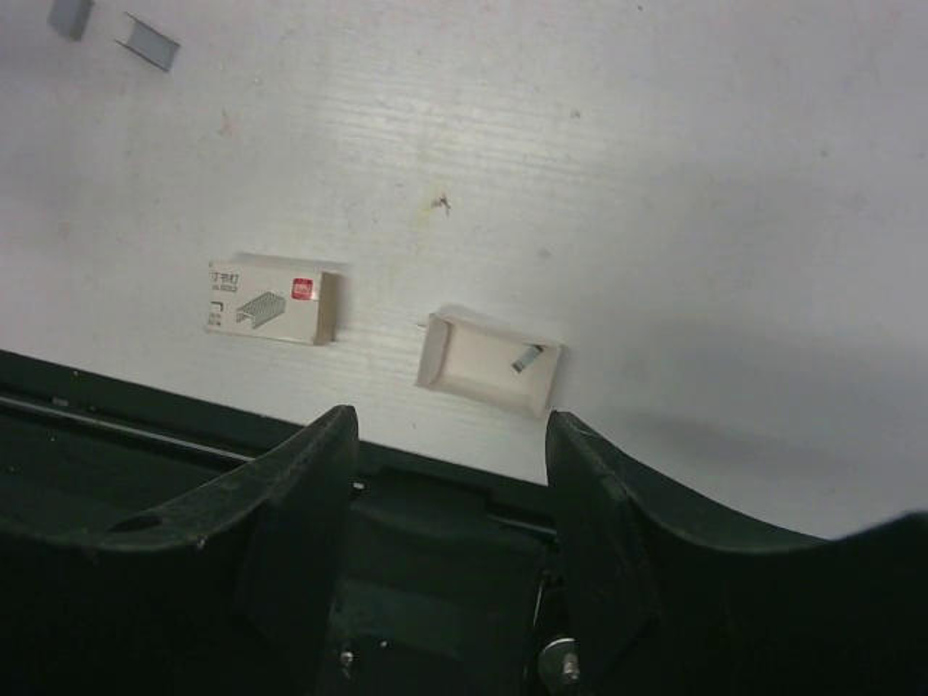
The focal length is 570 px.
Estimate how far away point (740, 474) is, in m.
0.220
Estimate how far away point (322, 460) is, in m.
0.109
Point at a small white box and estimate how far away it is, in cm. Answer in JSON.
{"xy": [474, 358], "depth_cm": 23.3}
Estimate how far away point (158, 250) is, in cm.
25.8
